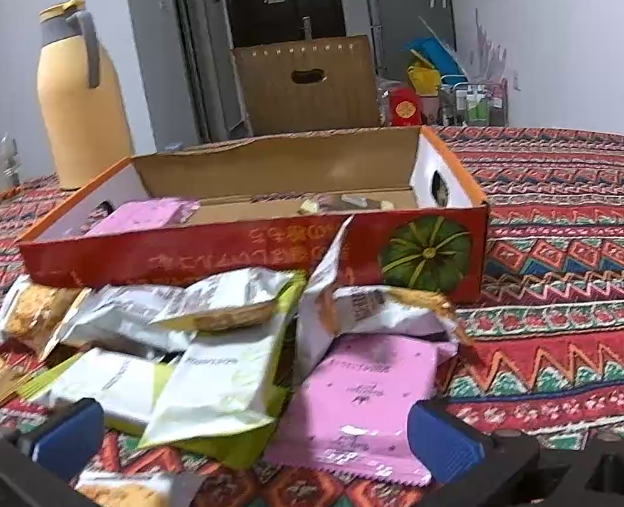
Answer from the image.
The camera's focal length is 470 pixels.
distant one of pixel (525, 306), pixel (255, 378): Pixel (525, 306).
viewer distance to pixel (511, 260): 34 centimetres.
pixel (231, 362) distance from viewpoint: 20 centimetres.
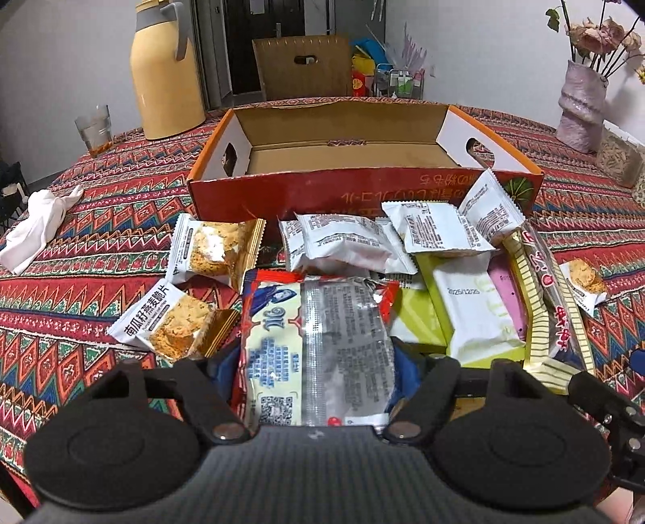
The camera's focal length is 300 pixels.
distant one of pixel (423, 80), pixel (160, 217): Pixel (423, 80).
viewer distance to pixel (294, 398): 11 centimetres.
pixel (411, 169) distance from viewpoint: 21 centimetres.
